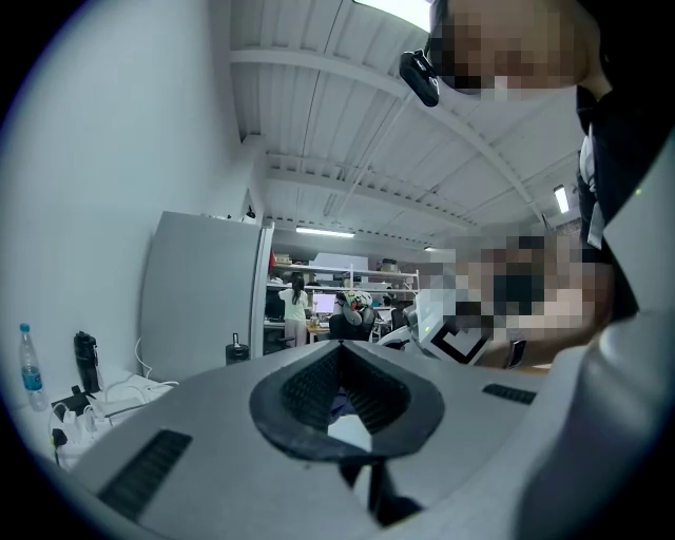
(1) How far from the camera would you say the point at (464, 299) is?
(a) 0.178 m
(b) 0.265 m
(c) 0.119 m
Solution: (c) 0.119 m
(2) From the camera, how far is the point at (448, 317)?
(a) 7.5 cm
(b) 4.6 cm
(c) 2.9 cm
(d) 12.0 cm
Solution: (d) 12.0 cm
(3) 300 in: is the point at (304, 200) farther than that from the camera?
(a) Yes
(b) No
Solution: (b) No
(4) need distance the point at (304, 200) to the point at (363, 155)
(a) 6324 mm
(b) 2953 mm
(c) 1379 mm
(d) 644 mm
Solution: (c) 1379 mm
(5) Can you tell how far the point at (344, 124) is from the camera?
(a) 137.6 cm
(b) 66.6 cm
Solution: (a) 137.6 cm
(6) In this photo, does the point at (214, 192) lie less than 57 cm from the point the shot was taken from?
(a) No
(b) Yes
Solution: (a) No
